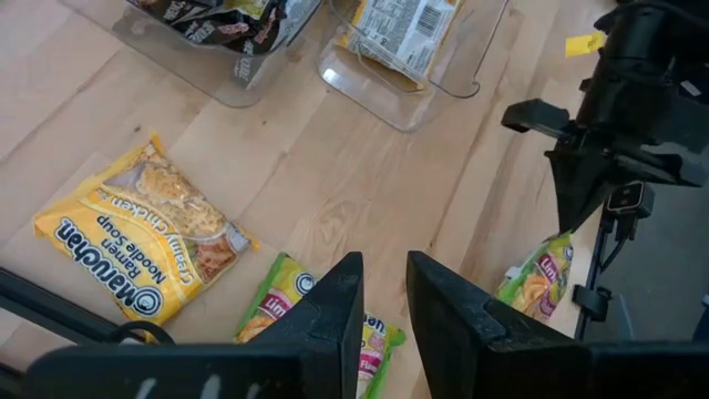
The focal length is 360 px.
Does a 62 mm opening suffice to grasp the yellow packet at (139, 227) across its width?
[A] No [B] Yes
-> A
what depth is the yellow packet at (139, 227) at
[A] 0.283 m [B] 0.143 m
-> A
